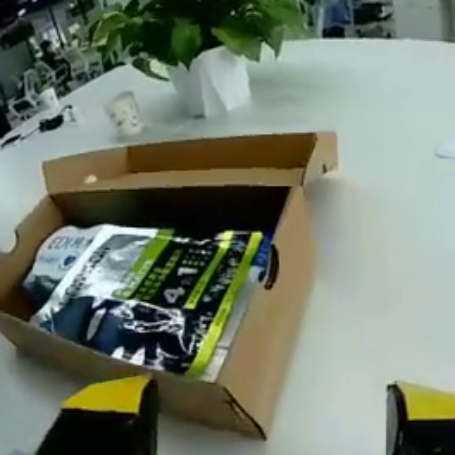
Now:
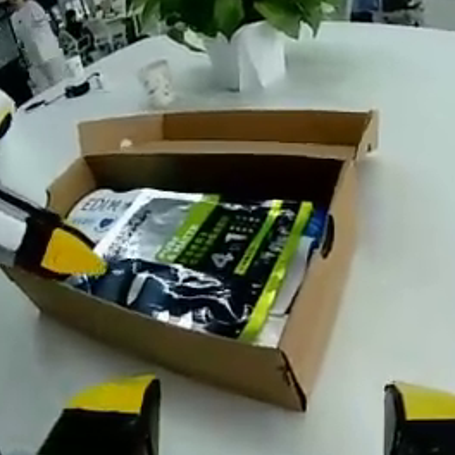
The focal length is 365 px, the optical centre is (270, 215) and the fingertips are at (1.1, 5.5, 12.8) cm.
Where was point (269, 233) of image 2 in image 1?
[220, 265]
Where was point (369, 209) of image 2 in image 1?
[329, 229]
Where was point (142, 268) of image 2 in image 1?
[100, 305]
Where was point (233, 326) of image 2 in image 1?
[181, 360]
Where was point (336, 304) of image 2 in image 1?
[294, 330]
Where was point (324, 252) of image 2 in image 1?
[269, 283]
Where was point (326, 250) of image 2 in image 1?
[271, 281]
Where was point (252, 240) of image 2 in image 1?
[203, 273]
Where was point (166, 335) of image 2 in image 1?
[121, 370]
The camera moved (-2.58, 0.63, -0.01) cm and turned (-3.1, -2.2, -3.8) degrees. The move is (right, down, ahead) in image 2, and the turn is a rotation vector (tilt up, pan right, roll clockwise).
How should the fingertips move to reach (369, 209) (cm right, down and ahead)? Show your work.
In image 1: (329, 229)
Lens distortion: too large to triangulate
Depth by eye ~ 34.2 cm
Right of the camera ~ 9.5 cm
Down from the camera ~ -0.6 cm
From the fingertips = (right, down, depth) - fingertips = (9.5, -0.6, 34.2) - (1.1, 5.5, 12.8) = (8.4, -6.1, 21.4) cm
Would the fingertips close on that exact spot? no
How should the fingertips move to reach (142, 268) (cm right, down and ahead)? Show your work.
In image 1: (100, 305)
Lens distortion: too large to triangulate
Depth by eye ~ 23.7 cm
Right of the camera ~ -8.8 cm
Down from the camera ~ 3.6 cm
From the fingertips = (right, down, depth) - fingertips = (-8.8, 3.6, 23.7) - (1.1, 5.5, 12.8) = (-9.9, -1.9, 10.9) cm
Would the fingertips close on that exact spot? no
